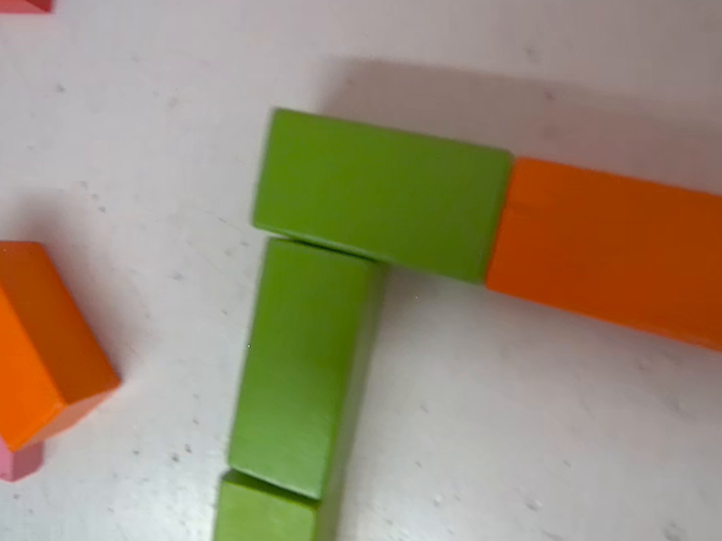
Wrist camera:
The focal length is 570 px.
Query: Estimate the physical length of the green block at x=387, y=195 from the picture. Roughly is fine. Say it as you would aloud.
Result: sixty millimetres
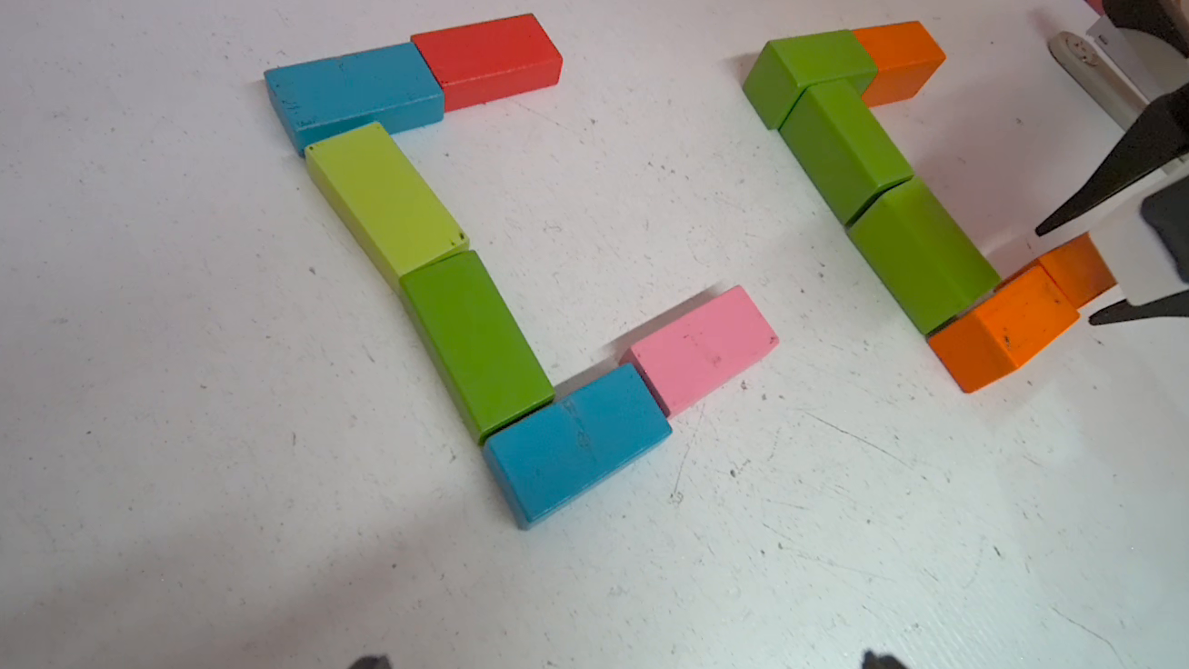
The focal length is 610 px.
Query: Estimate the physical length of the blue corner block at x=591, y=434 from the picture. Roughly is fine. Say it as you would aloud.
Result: sixty millimetres
